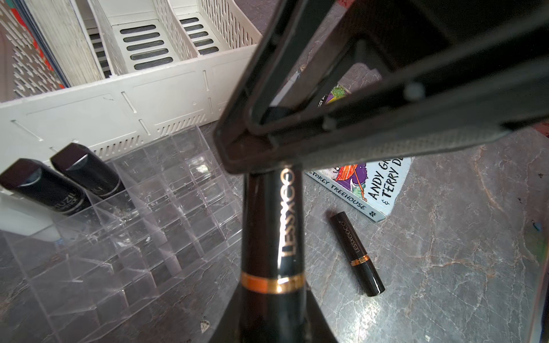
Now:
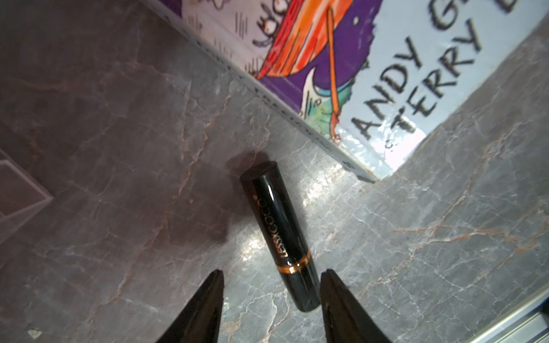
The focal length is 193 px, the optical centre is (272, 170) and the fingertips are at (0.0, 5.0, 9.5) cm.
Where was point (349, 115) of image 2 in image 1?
[367, 191]
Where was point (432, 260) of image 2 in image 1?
[440, 280]
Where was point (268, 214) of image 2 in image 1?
[346, 229]
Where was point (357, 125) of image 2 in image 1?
[371, 194]
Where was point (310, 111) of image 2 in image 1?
[353, 190]
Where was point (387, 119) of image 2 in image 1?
[380, 193]
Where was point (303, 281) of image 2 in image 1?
[371, 270]
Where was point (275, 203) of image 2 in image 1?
[348, 225]
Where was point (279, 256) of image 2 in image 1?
[355, 253]
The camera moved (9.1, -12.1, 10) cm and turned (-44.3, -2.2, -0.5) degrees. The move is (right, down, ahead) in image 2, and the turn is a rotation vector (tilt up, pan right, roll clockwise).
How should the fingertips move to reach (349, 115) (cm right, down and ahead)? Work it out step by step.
Match in image 1: (367, 191)
Lens distortion: small, but non-square pixels can throw off triangulation
Depth by eye ~ 7.8 cm
Right of the camera = (x - centre x) * depth / focal length = (349 - 272) * 7.8 / 193 = 3.1 cm
Down from the camera = (y - centre y) * depth / focal length = (115 - 170) * 7.8 / 193 = -2.2 cm
From the fingertips = (right, down, depth) - fingertips = (3.1, -2.2, 7.8) - (0.0, 5.0, 9.5) = (3.1, -7.2, -1.7) cm
Is that point where the fingertips would close? no
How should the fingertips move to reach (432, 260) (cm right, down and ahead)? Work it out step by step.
Match in image 1: (440, 280)
Lens distortion: small
Corrected for the turn = (440, 280) rotated by (44.3, 2.2, 0.5) degrees = (434, 122)
Parallax in y = 122 - 260 = -138 px
Pixels from centre = 122 - 170 = -48 px
Depth = (focal length * move down - pixels from centre * move ahead) / parallax = (193 * (-12.1) - (-48) * 10) / (-138) = (-2335.3 - (-480)) / (-138) = -1855.3 / (-138) = 13.4 cm
Right of the camera ~ 11.1 cm
Down from the camera ~ 5.9 cm
From the fingertips = (right, down, depth) - fingertips = (11.1, 5.9, 13.4) - (0.0, 5.0, 9.5) = (11.1, 0.9, 3.9) cm
Is that point where the fingertips would close? no
